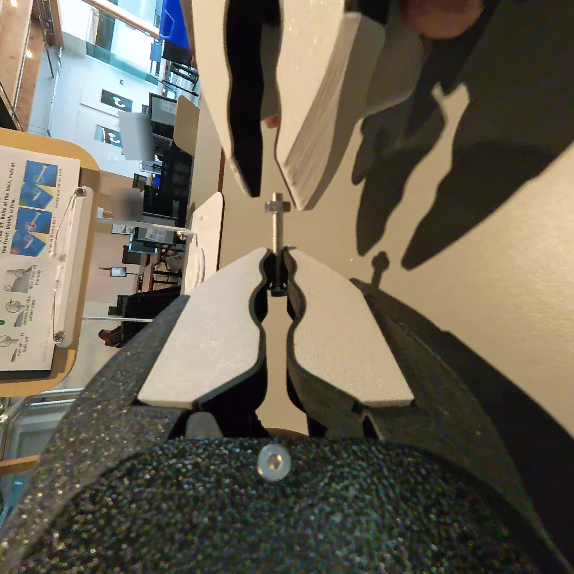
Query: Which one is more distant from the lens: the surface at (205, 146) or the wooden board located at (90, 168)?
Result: The surface at (205, 146)
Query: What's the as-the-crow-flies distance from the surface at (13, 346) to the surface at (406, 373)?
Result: 45.6 centimeters
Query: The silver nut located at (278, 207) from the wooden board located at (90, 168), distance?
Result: 40.5 centimeters
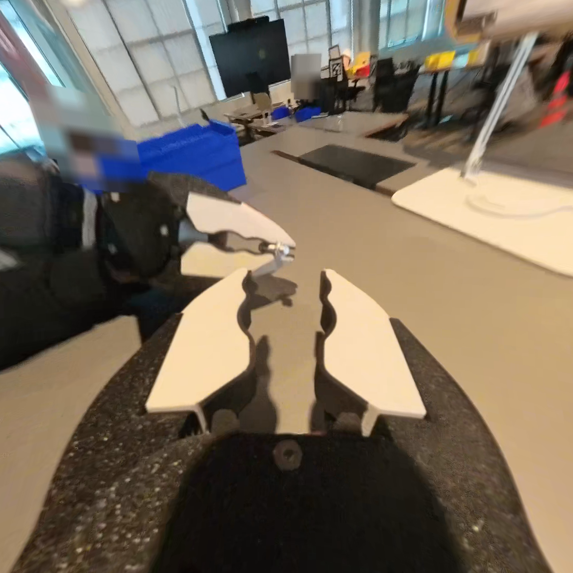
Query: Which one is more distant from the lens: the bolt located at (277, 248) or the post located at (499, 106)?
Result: The post
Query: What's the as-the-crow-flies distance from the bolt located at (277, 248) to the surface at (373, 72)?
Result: 436.1 centimeters
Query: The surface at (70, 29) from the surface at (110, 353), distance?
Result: 665.4 centimeters
